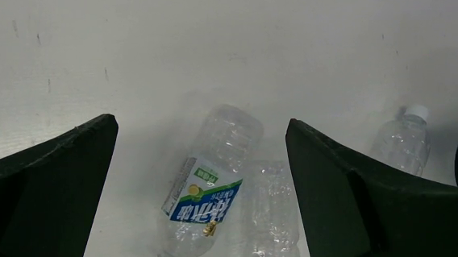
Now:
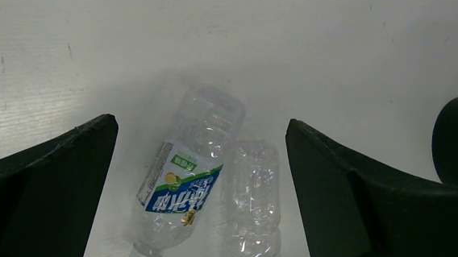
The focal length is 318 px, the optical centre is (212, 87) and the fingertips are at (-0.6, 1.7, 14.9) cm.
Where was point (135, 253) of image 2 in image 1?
out of view
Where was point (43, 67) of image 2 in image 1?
[82, 88]
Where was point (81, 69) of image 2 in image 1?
[115, 91]
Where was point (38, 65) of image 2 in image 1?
[78, 87]
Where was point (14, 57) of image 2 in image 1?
[58, 79]
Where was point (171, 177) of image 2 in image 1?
[194, 188]
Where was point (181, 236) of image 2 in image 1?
[203, 246]
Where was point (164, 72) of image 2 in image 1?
[189, 94]
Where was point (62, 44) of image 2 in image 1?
[100, 69]
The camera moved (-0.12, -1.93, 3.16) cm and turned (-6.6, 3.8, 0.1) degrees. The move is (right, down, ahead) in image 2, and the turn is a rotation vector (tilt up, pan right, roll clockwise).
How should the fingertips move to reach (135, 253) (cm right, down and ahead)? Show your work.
In image 1: out of view, so can't triangulate
Depth ≈ 30.8 cm
Right of the camera ≈ -7.5 cm
Down from the camera ≈ 16.3 cm
Offset = (right, down, depth) − fingertips = (-7.5, 16.3, 30.8) − (-0.6, 1.7, 14.9) = (-6.9, 14.6, 15.9) cm
Between the fingers? no
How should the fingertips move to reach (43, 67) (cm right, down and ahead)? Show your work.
In image 1: (82, 88)
Lens distortion: small
Without the rotation = (82, 88) rotated by (6.6, -3.8, -0.1) degrees = (56, 51)
Disparity in y = 51 − 67 = -16 px
Pixels from centre = 51 − 87 = -36 px
Depth = (focal length × move down − pixels from centre × move ahead) ÷ disparity = (318 × (-1.93) − (-36) × 3.16) ÷ (-16) = (-613.74 − (-113.76)) ÷ (-16) = -499.98 ÷ (-16) = 31.2 cm
Right of the camera ≈ -16.8 cm
Down from the camera ≈ -2.0 cm
Offset = (right, down, depth) − fingertips = (-16.8, -2.0, 31.2) − (-0.6, 1.7, 14.9) = (-16.2, -3.7, 16.3) cm
Between the fingers? no
